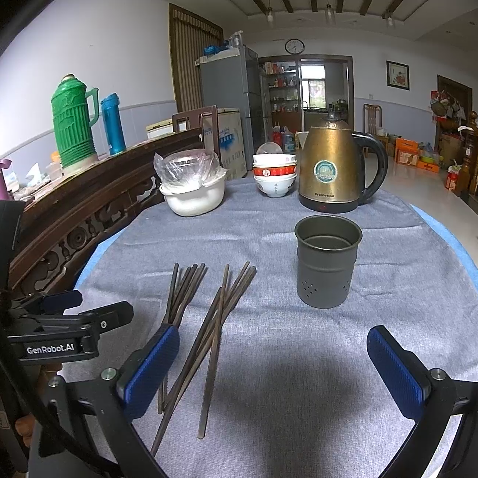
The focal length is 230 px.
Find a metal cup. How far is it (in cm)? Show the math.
Pixel: (327, 239)
Endpoints: (327, 215), (331, 307)
Span in pixels = sqrt((331 - 327)**2 + (307 - 215)**2) = 92 px
Physical span ~ 12.2 cm
Depth = focal length * physical span / span in pixels = 230 * 12.2 / 92 = 30.5 cm
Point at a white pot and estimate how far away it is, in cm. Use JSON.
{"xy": [195, 203], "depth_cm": 51.6}
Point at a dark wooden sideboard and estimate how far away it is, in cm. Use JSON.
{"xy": [95, 203], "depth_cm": 44.7}
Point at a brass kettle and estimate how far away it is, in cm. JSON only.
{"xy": [332, 165], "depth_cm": 44.5}
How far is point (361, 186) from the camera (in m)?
0.493
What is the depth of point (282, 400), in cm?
20.1
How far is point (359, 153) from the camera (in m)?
0.444
